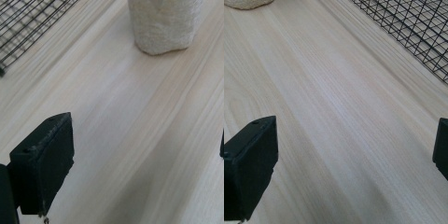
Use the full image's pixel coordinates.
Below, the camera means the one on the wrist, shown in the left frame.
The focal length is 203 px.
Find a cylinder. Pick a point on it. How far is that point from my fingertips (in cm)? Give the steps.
Where the fingertips would meet: at (147, 125), depth ≈ 11.4 cm
Cylinder: at (163, 23), depth ≈ 16.3 cm
Ahead = object depth - fingertip depth = 16.3 - 11.4 = 4.9 cm
Right of the fingertips ≈ 1.8 cm
Down from the fingertips ≈ -7.9 cm
Distance = √(ahead² + right² + down²) = √(4.9² + 1.8² + (-7.9)²) = 9.5 cm
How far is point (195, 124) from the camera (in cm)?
17.6
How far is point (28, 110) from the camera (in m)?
0.19
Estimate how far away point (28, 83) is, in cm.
20.1
